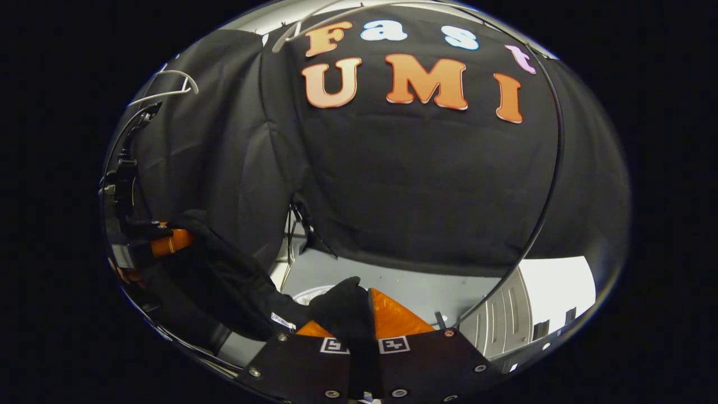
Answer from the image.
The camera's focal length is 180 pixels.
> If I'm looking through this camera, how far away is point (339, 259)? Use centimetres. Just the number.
101.1
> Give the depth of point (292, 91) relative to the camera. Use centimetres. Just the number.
74.7
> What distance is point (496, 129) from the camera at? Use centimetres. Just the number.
55.8
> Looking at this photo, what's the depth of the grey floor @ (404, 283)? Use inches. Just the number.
35.3
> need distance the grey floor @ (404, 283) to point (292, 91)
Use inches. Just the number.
54.1
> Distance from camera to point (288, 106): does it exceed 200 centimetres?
no
